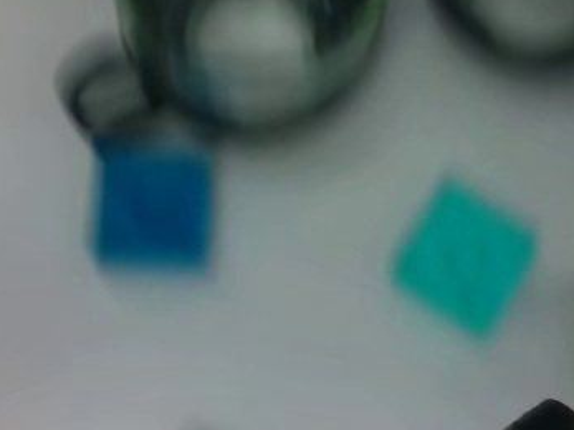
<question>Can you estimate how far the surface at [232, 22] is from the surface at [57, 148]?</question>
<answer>7.2cm</answer>
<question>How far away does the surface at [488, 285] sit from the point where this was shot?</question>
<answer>30.8cm</answer>
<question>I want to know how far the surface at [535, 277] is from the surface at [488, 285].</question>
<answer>1.5cm</answer>
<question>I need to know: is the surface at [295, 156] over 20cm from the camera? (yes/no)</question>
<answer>yes</answer>
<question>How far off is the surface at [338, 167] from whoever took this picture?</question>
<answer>32.1cm</answer>
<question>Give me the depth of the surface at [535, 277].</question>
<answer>31.0cm</answer>
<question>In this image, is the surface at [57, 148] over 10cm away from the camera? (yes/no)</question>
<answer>yes</answer>
